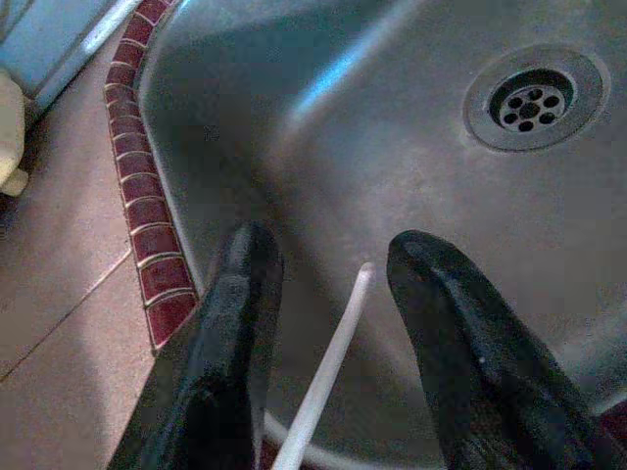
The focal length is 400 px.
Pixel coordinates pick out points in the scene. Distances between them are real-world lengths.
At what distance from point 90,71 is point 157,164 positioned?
127 millimetres

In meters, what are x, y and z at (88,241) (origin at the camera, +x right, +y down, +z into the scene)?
(-0.113, 0.002, 0.195)

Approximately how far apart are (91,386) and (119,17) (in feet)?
0.80

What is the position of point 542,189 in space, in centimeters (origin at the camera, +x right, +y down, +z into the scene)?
(14.0, -3.0, 24.4)

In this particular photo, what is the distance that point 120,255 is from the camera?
173mm

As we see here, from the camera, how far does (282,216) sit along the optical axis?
30.0 centimetres

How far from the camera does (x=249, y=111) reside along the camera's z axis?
314mm

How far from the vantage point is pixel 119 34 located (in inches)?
10.72

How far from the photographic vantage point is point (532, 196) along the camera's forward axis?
24.6 cm

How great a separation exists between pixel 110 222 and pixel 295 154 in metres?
0.17

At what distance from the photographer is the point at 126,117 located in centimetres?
23.2

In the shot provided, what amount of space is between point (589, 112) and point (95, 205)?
29.3 cm

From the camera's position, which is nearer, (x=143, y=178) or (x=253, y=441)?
(x=253, y=441)

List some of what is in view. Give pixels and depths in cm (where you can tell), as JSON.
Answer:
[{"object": "thin white stick", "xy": [333, 362]}, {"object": "drain", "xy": [529, 99], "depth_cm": 26.6}]

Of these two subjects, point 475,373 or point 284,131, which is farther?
point 284,131

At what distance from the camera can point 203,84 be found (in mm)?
283

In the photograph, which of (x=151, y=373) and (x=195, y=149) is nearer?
(x=151, y=373)

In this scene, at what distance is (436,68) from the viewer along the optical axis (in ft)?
0.98
